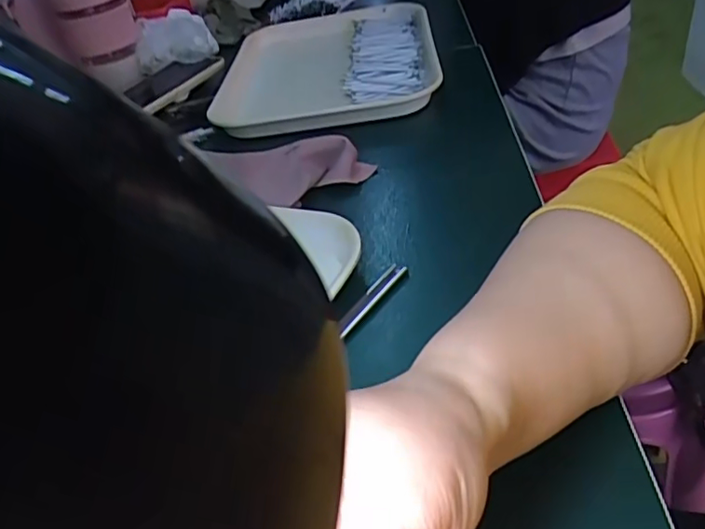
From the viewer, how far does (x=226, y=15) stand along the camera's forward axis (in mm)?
902

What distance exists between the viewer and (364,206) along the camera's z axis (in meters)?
0.43

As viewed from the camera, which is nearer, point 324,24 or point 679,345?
point 679,345

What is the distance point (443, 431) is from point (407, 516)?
0.094 feet

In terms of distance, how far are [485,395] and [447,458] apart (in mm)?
38

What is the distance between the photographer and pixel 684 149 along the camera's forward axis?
26.0cm

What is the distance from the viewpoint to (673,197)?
0.26 metres

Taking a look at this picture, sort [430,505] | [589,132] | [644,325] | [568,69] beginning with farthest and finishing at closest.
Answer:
1. [589,132]
2. [568,69]
3. [644,325]
4. [430,505]

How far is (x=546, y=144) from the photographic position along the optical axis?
3.259 feet

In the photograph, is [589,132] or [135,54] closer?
[135,54]

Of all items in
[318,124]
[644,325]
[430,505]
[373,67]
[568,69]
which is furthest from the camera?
[568,69]

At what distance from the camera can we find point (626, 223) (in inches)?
9.95

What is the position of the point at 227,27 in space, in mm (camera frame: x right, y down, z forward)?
(-189, -358, 895)

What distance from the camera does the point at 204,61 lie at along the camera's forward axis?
2.358ft

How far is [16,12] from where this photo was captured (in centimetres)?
68.6

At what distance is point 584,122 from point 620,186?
30.70 inches

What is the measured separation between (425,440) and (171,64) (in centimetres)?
69.2

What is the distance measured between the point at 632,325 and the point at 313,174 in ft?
0.93

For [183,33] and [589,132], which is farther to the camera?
[589,132]

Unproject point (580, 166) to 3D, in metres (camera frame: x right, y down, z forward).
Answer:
(0.407, -0.175, 1.049)

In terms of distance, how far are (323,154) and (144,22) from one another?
16.43 inches

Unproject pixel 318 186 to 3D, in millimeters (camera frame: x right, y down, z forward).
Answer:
(-26, -61, 461)

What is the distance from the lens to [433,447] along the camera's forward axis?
147mm
